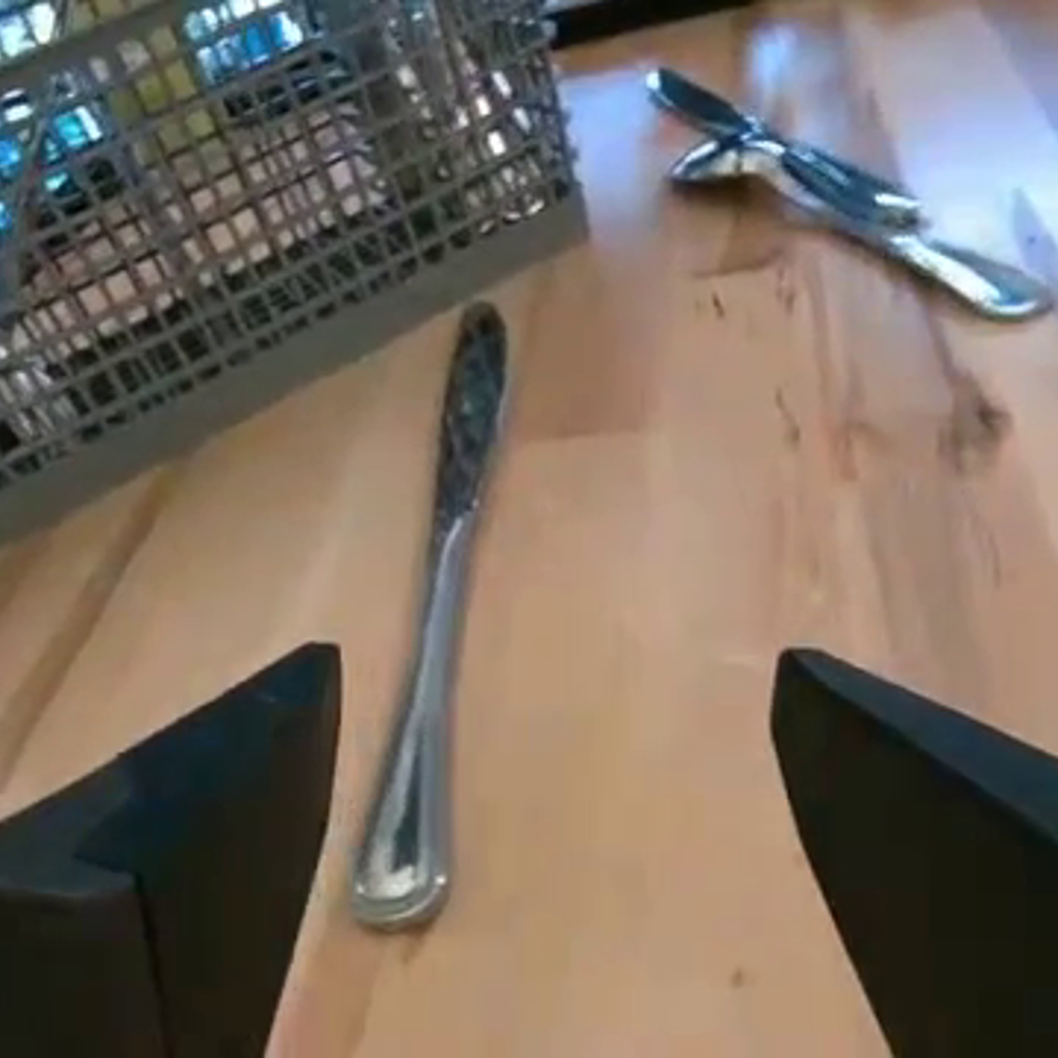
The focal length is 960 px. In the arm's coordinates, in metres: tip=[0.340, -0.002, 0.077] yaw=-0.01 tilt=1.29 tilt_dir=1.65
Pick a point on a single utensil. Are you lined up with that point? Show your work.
Single utensil: pixel (433, 636)
Where the gripper would land, going straight down: (668, 1043)
Error right in the picture ≈ -0.042 m
Error up in the picture ≈ 0.102 m
Picture right, in the arm's axes = (cos(yaw), sin(yaw)) = (cos(-0.01), sin(-0.01)) = (1.000, -0.010)
Picture up, in the arm's axes = (-sin(yaw), cos(yaw)) = (0.010, 1.000)
Move = error right × picture right + error up × picture up = -0.042 × (1.000, -0.010) + 0.102 × (0.010, 1.000) = (-0.041, 0.102) m
New position = tip + move = (0.340, -0.002) + (-0.041, 0.102) = (0.299, 0.100) m
Length of the move = √((-0.041)² + 0.102²) = 0.110 m
Lined up (within 0.02 m)? 0.110 ≥ 0.02, so no
